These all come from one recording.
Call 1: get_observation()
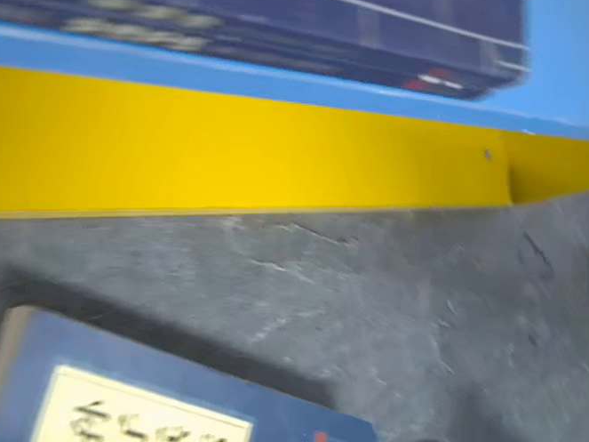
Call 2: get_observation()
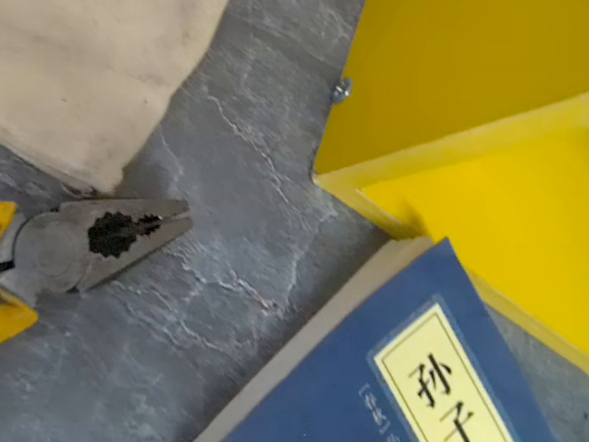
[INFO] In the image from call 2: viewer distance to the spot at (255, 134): 217 mm
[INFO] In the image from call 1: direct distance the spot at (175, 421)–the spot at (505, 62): 166 mm
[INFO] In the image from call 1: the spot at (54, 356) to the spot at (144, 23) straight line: 143 mm
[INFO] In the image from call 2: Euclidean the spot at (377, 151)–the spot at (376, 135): 7 mm
